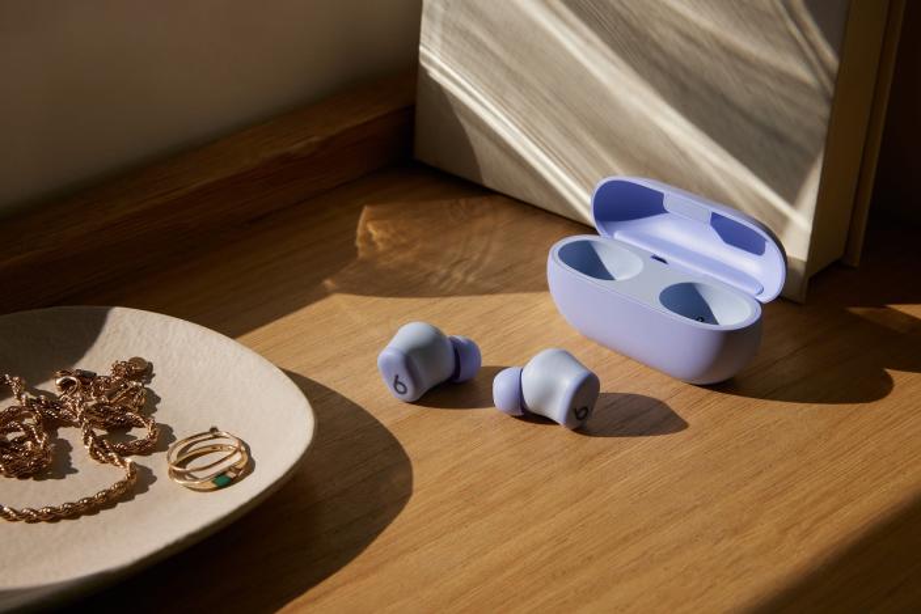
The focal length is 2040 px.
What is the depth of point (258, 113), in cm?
64.6
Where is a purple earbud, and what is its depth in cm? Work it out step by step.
Pixel: (548, 389)
Edge pixels: (493, 386), (599, 390)
Size in the image = sqrt((599 - 493)^2 + (390 - 386)^2) = 106 px
Actual size: about 2.7 cm
Distance from the camera = focal length * actual size / size in the image = 2040 * 2.7 / 106 = 52.0 cm
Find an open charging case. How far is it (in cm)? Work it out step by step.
Pixel: (670, 279)
Edge pixels: (557, 242), (759, 308)
Size in the image = sqrt((759 - 557)^2 + (308 - 242)^2) = 213 px
Actual size: about 5.7 cm
Distance from the camera = focal length * actual size / size in the image = 2040 * 5.7 / 213 = 54.6 cm
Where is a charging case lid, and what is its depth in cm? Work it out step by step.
Pixel: (692, 233)
Edge pixels: (595, 193), (785, 272)
Size in the image = sqrt((785 - 595)^2 + (272 - 193)^2) = 206 px
Actual size: about 5.7 cm
Distance from the camera = focal length * actual size / size in the image = 2040 * 5.7 / 206 = 56.4 cm
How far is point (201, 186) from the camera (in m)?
0.601
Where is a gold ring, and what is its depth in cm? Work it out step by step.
Pixel: (216, 466)
Edge pixels: (169, 466), (248, 453)
Size in the image = sqrt((248 - 169)^2 + (466 - 453)^2) = 80 px
Actual size: about 1.9 cm
Distance from the camera = focal length * actual size / size in the image = 2040 * 1.9 / 80 = 48.5 cm
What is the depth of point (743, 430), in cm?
52.3
